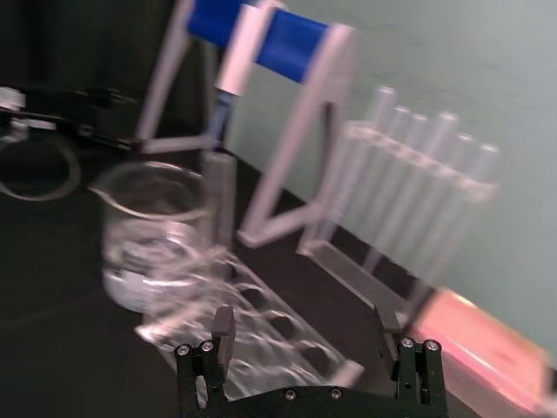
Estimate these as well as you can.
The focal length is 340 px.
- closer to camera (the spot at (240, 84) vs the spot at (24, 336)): the spot at (24, 336)
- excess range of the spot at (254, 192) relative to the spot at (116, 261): 29 centimeters
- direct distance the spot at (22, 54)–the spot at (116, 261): 63 centimeters
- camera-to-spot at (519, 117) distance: 60 centimeters
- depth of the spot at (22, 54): 67 centimeters
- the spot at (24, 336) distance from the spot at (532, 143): 76 centimeters
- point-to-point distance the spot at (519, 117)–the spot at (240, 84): 50 centimeters
